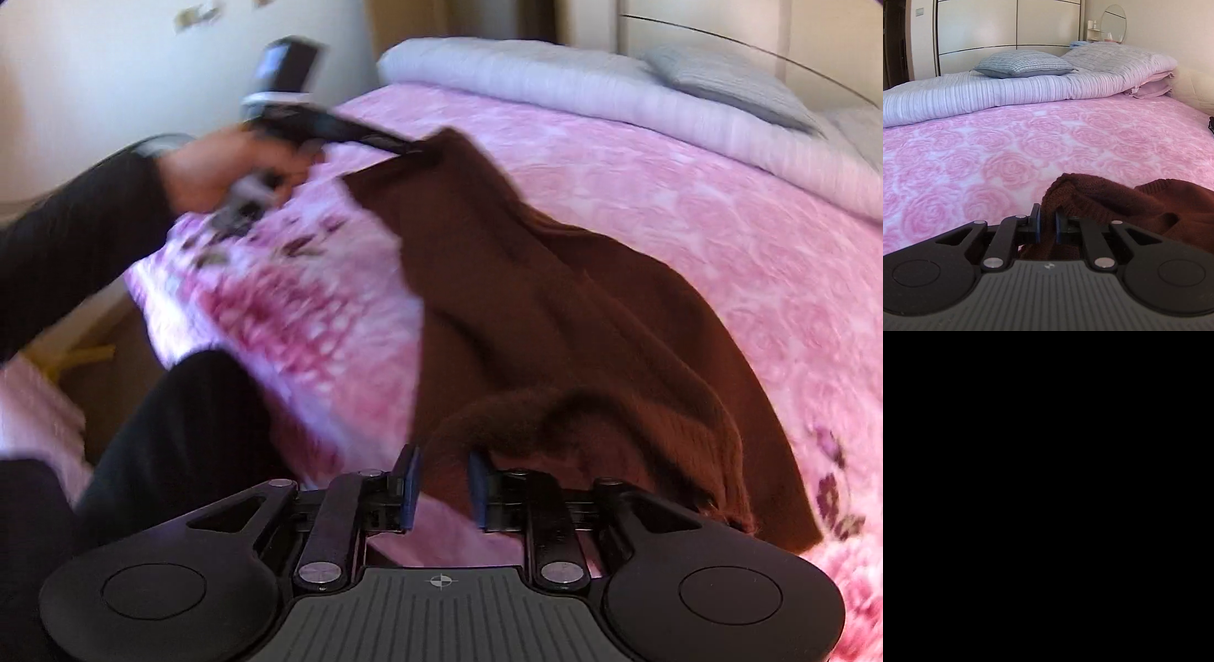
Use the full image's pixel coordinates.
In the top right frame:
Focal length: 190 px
Seen from the camera, pixel (x=1143, y=113) lies at a depth of 720 millimeters.
The direct distance between the pink rose bedspread @ (x=976, y=157) and pixel (x=1008, y=22) works out to 1726 millimeters.
The z-distance from the camera to the pink rose bedspread @ (x=976, y=157) is 415 millimeters.
From the lens, pixel (x=1163, y=157) is about 442 millimeters away.
The depth of pixel (x=1175, y=170) is 394 millimeters.
